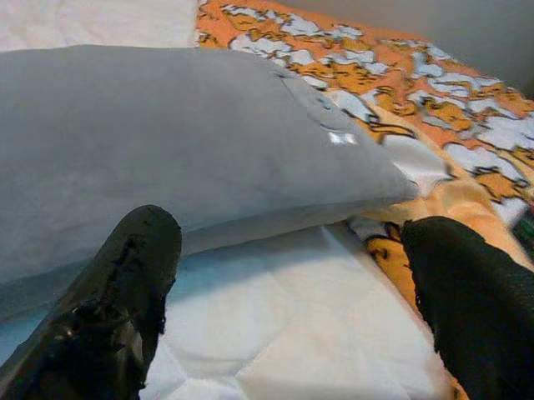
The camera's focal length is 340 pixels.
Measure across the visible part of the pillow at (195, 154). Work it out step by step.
Real span ≈ 16.2 cm
Edge pixels: (179, 49), (210, 247)
Apparent span = √((210 - 179)² + (247 - 49)²) = 200 px
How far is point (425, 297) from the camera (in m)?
0.09
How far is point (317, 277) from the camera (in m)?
0.31
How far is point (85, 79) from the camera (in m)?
0.22
